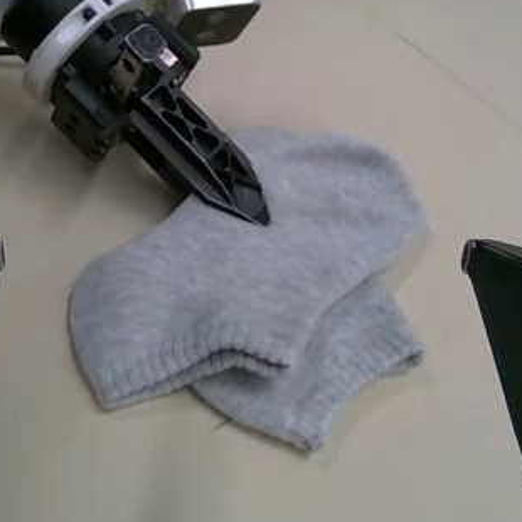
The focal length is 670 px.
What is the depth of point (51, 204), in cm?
29.1
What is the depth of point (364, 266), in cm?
26.7
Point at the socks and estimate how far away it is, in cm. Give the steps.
Location: (231, 293)
Edges: (178, 207), (352, 397)
Apparent size = √((352 - 178)² + (397 - 207)²) = 258 px
True size ≈ 9.8 cm
Depth = focal length × true size / apparent size = 670 × 9.8 / 258 = 25.4 cm
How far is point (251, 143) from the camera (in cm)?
32.8
